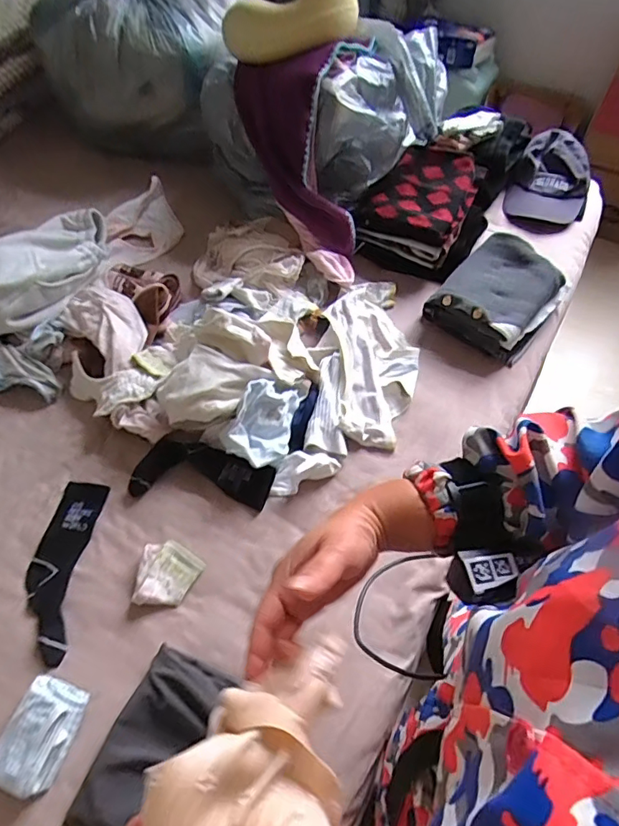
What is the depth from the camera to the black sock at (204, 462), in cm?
85.6
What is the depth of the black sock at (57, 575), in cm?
81.0
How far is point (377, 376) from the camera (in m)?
0.971
